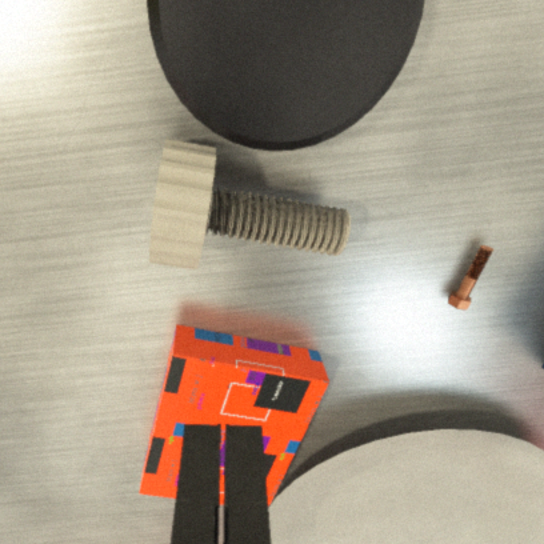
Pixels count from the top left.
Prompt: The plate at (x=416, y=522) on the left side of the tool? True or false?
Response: false

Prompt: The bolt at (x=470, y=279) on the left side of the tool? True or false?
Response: false

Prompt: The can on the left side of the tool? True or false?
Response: false

